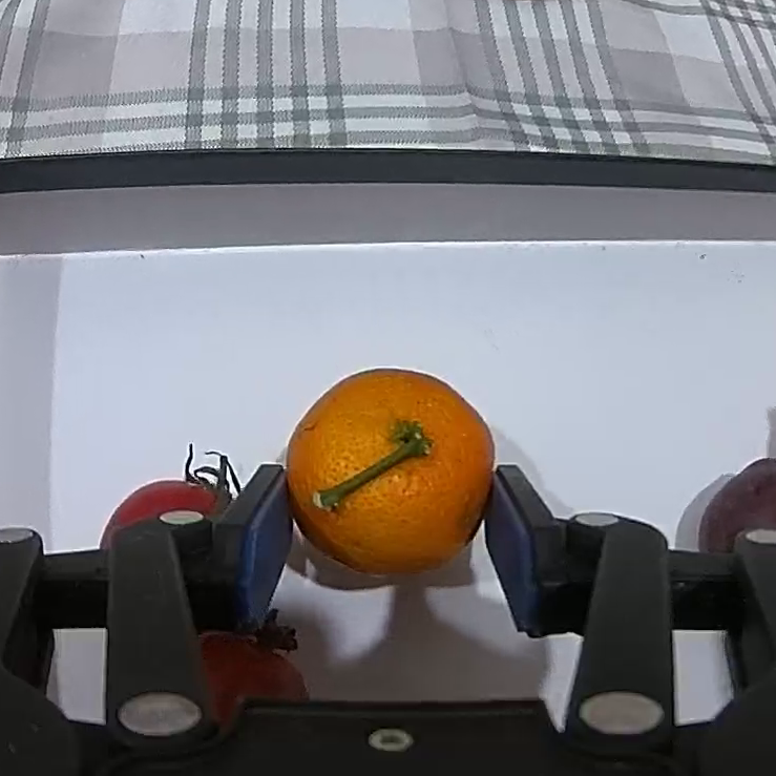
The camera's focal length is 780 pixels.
(1) Compared with 0.02 metres, is the orange at x=390, y=458 narrower? (Y/N)
Solution: N
(2) To get to the box at x=641, y=324, what vertical direction in the photo does the orange at x=390, y=458 need to move in?
Solution: up
(3) With respect to the box at x=641, y=324, is the orange at x=390, y=458 on the right or the left as seen in the photo?
Solution: left
(4) The box at x=641, y=324 is fixed. To meet it, should the orange at x=390, y=458 go farther from the camera or closer to the camera? Reply with one of those two words.
Solution: farther
